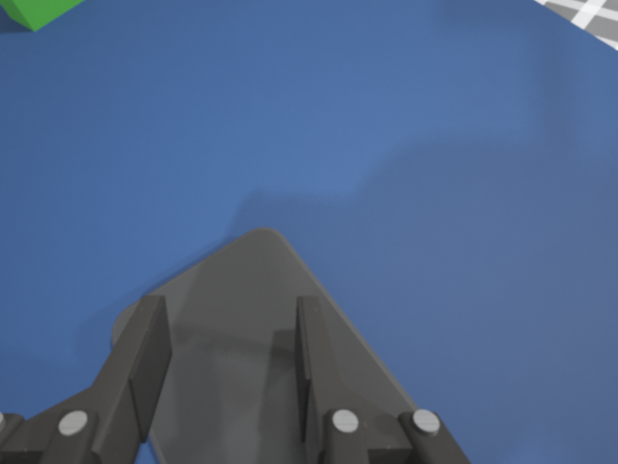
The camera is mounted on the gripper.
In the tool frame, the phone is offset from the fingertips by 0.4 centimeters to the right, 1.5 centimeters down and 0.1 centimeters forward.
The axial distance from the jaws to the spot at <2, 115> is 13.0 centimeters.
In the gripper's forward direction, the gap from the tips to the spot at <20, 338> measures 2.3 centimeters.
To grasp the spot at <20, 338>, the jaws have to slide left.
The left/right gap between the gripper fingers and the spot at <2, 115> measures 13.4 centimeters to the left.
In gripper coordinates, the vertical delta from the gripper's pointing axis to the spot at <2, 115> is 3.6 centimeters up.
